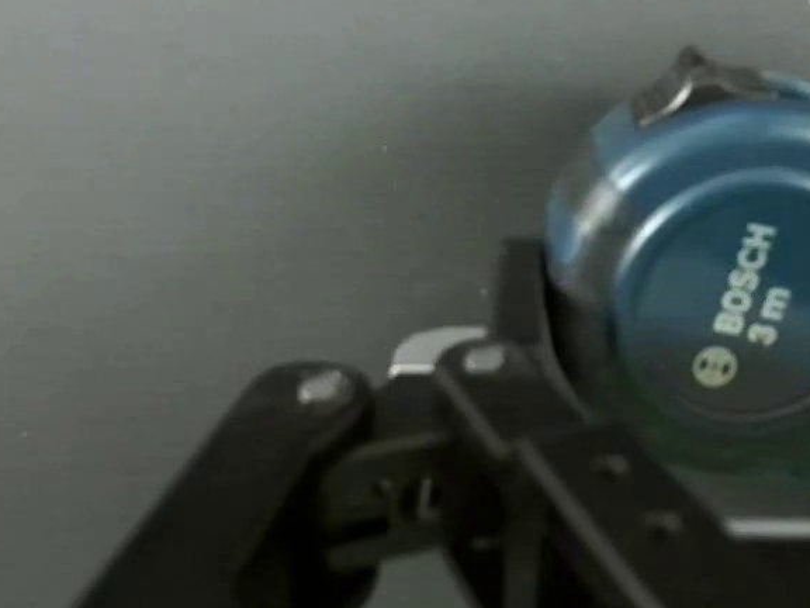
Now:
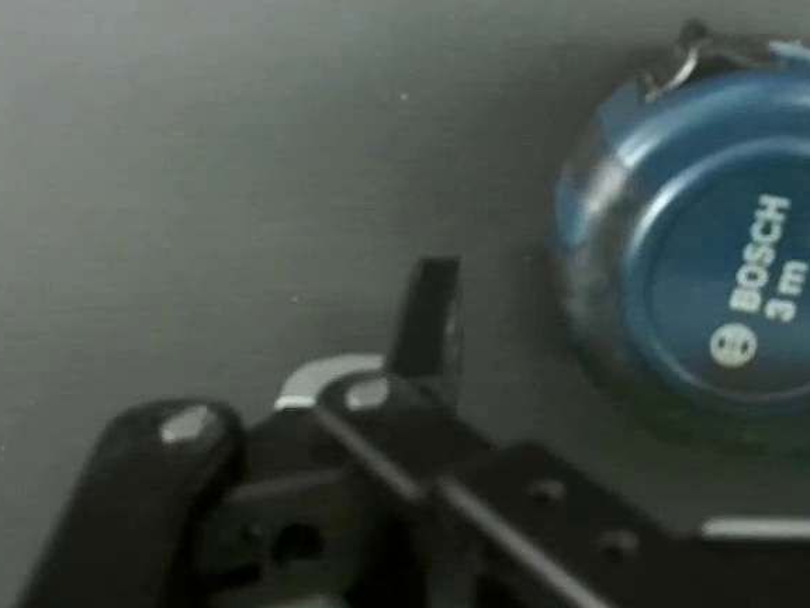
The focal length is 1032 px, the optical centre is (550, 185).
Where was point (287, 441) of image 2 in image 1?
on the gripper
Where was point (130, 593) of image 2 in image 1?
on the gripper
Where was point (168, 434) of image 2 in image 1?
on the gripper
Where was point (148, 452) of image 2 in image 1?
on the gripper
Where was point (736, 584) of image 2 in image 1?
on the gripper
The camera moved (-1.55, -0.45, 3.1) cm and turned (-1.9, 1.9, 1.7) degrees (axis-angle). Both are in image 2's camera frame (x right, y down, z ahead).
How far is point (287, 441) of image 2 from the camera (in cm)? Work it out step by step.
In image 1: it moves with the camera, so can't triangulate
Estimated depth ≈ 11.4 cm
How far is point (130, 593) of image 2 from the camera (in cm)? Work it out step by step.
In image 1: it moves with the camera, so can't triangulate
Estimated depth ≈ 8.4 cm
